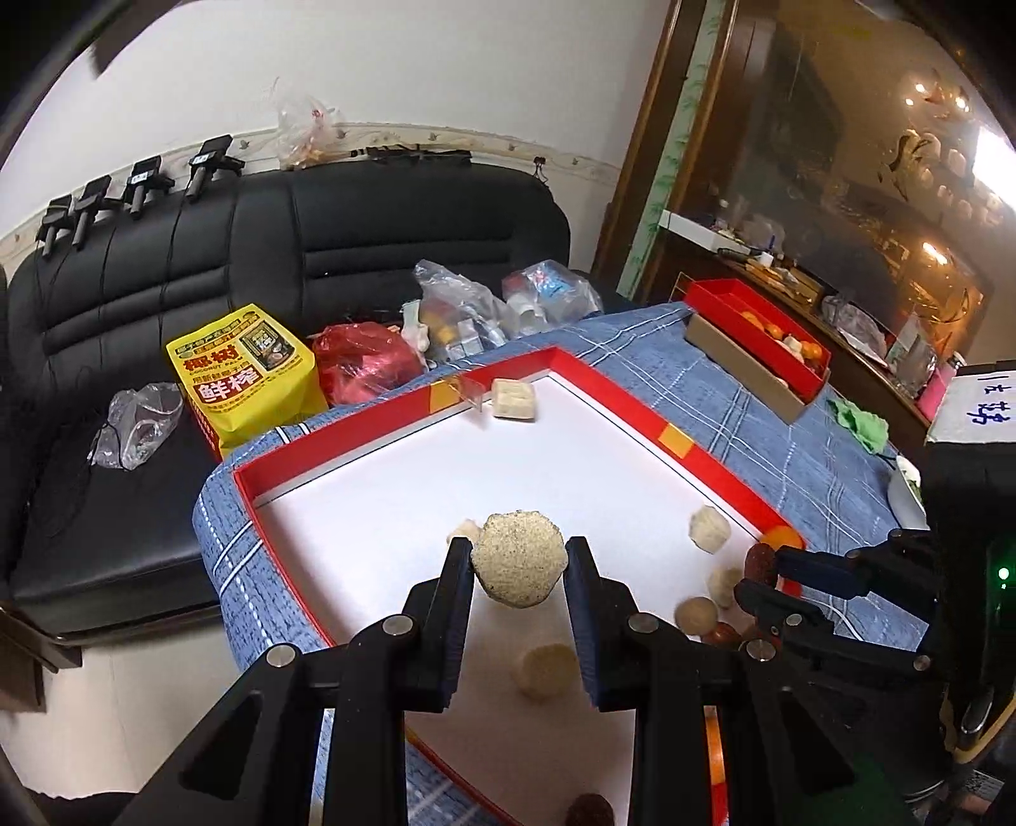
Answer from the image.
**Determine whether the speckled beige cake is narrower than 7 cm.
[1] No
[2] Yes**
[2] Yes

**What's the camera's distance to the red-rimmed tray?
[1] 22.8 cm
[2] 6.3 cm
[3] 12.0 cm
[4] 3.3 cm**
[1] 22.8 cm

